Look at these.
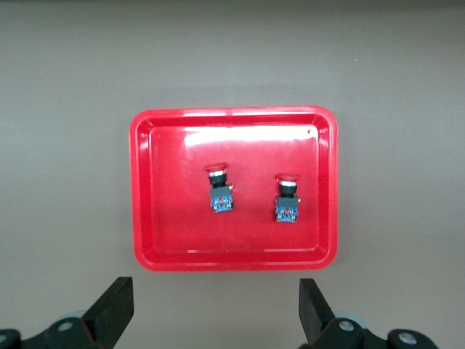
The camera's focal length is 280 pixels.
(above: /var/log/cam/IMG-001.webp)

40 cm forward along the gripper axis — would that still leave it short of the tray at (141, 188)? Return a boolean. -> false
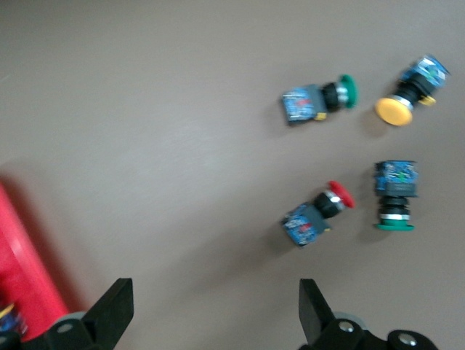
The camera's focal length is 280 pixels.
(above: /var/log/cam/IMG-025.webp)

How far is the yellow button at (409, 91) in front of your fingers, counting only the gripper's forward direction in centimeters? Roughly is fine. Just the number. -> 16
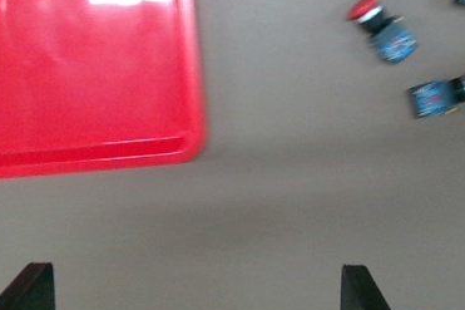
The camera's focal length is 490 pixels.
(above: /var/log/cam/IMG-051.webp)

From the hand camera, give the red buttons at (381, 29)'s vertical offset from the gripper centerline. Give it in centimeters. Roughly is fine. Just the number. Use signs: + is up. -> +10
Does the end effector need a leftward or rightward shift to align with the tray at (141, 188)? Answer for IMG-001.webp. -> left
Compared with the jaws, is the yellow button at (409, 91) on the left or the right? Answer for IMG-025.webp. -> right
